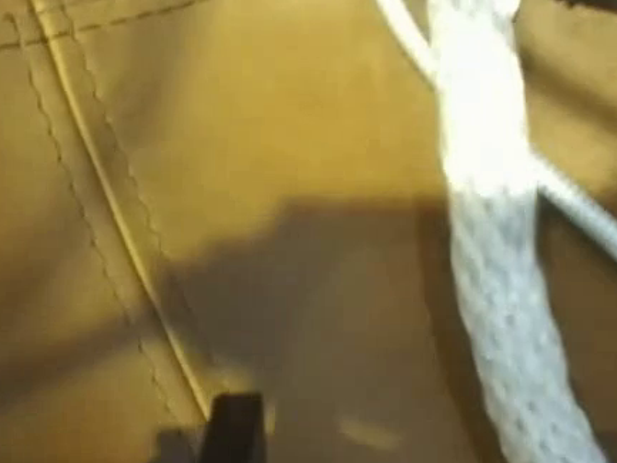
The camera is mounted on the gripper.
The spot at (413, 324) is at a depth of 21.0cm.
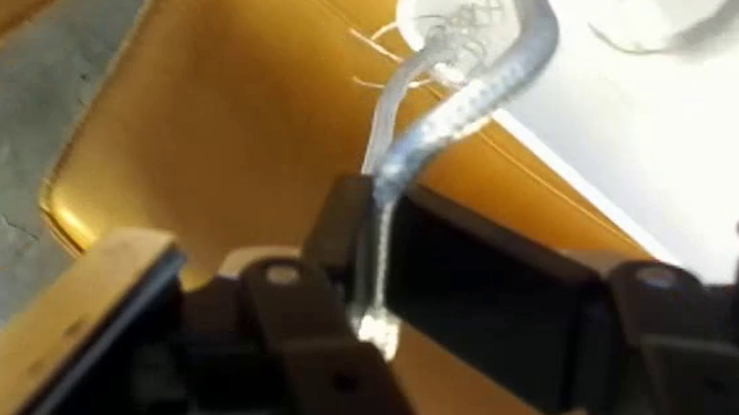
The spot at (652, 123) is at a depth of 65.2cm.
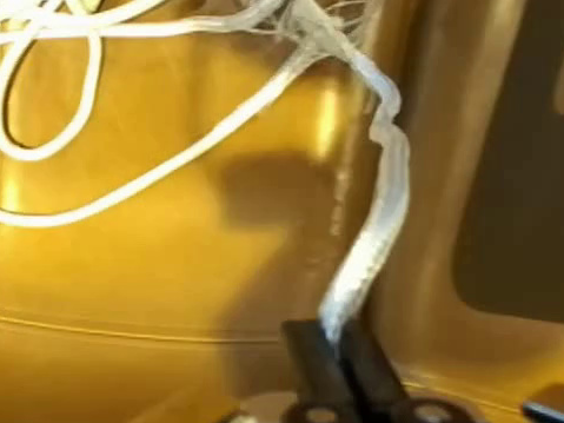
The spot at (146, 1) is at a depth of 43.2cm.
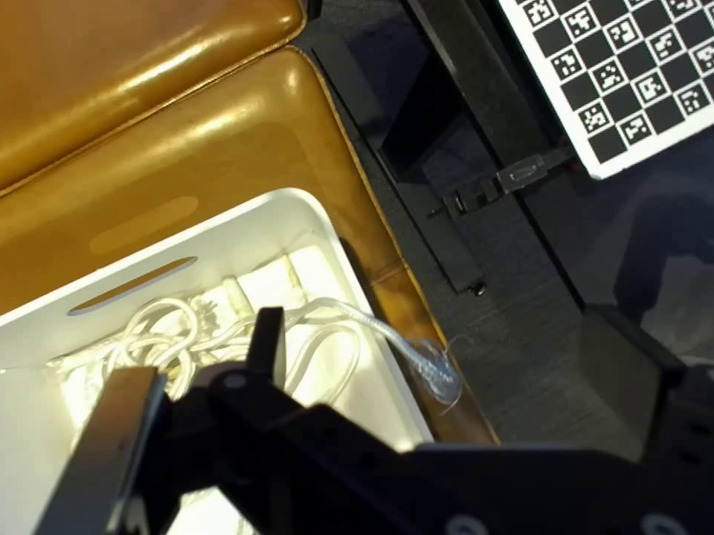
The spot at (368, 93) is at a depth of 126.3cm.
